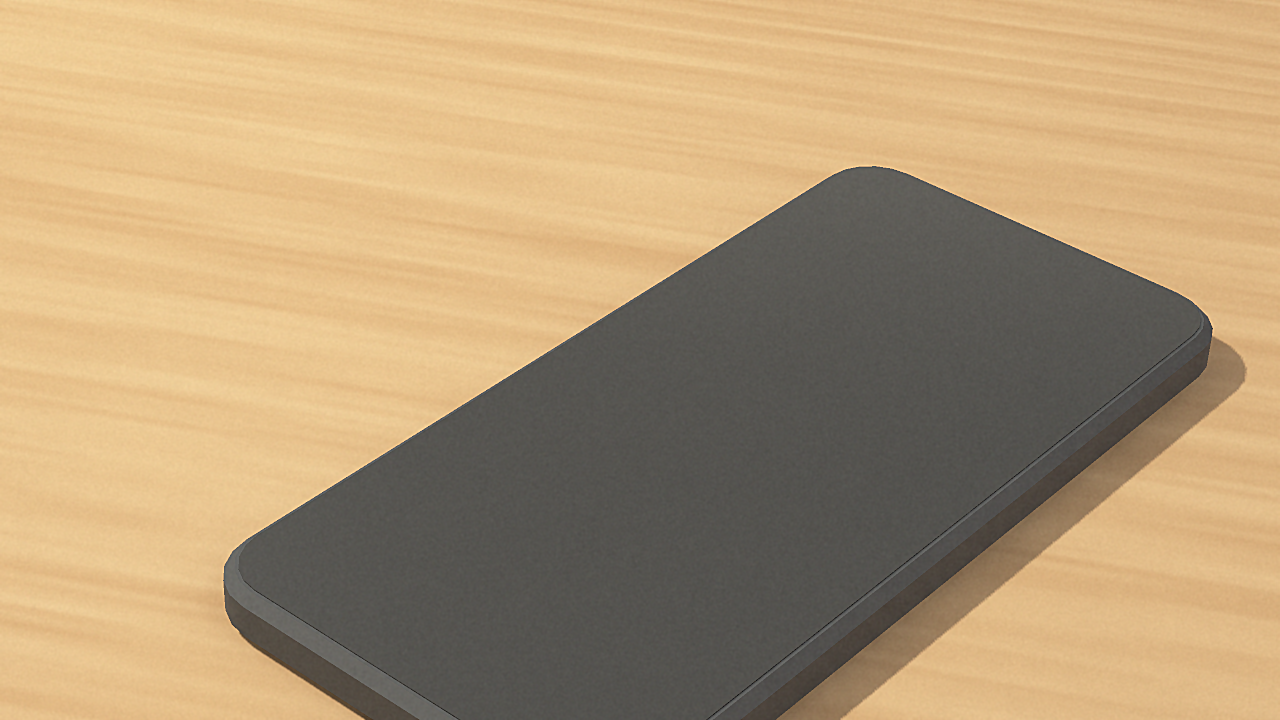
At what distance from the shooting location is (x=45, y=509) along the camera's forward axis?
37.9cm

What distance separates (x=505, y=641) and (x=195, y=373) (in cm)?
8.3

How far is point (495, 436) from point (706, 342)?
3.8 cm

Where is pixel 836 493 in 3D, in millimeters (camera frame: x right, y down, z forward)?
(26, 18, 374)

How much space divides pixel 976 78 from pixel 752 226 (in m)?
0.076

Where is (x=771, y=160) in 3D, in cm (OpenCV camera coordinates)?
(2.2, -3.3, 46.1)

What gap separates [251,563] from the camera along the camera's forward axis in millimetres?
358

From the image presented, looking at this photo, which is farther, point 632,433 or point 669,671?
point 632,433

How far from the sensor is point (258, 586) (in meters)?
0.354

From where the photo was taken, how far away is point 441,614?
35.1 cm

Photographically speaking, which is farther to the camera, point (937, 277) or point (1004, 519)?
point (937, 277)

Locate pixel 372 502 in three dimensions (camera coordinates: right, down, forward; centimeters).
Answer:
(-3.6, 1.9, 36.9)

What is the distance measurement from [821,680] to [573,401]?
0.198ft

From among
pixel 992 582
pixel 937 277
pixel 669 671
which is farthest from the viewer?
pixel 937 277

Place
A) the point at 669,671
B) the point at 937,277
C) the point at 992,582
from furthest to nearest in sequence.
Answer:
the point at 937,277
the point at 992,582
the point at 669,671

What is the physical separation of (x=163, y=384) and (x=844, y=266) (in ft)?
0.339

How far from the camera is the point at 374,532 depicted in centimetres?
36.4

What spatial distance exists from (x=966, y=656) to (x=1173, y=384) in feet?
0.219

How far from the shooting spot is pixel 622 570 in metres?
0.359

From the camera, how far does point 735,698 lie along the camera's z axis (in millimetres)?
340

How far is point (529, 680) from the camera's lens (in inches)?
13.44

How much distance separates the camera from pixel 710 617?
1.156ft
